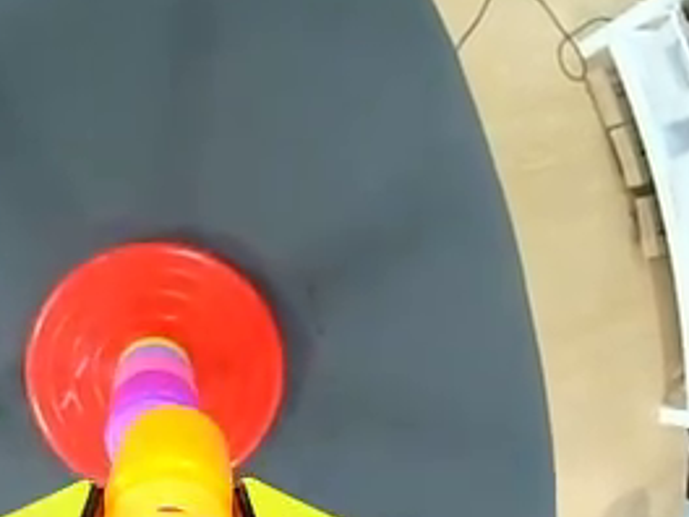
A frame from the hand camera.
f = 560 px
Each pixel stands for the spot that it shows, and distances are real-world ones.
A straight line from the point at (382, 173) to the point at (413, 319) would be 11.0 cm long.
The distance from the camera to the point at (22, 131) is 33.4 cm.
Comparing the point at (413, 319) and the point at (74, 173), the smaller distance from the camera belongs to the point at (74, 173).
